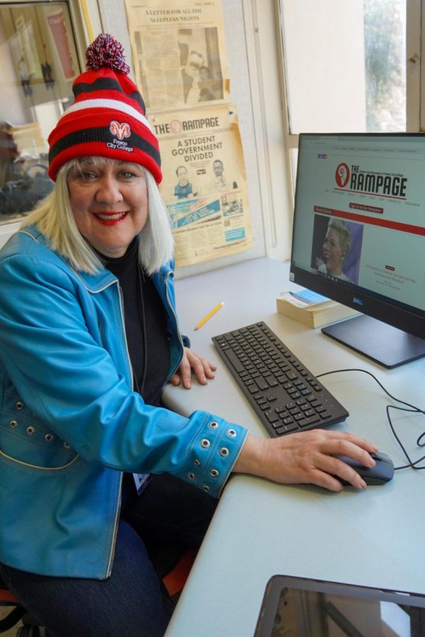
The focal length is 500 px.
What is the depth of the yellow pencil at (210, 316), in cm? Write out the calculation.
Edge pixels: (194, 330), (223, 302)
Real span parallel to the image plane: about 11.1 cm
Span in the image = sqrt((223 - 194)^2 + (330 - 302)^2) = 40 px
Depth = focal length * real span / span in the image = 500 * 11.1 / 40 = 138.8 cm
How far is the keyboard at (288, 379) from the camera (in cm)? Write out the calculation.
Edge pixels: (224, 333), (315, 429)
Real span parallel to the image plane: about 25.3 cm
Span in the image = sqrt((315 - 224)^2 + (429 - 333)^2) = 132 px
Depth = focal length * real span / span in the image = 500 * 25.3 / 132 = 95.8 cm
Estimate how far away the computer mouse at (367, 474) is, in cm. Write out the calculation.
Edge pixels: (339, 457), (393, 476)
Real span parallel to the image plane: about 8.1 cm
Span in the image = sqrt((393 - 339)^2 + (476 - 457)^2) = 57 px
Depth = focal length * real span / span in the image = 500 * 8.1 / 57 = 71.1 cm
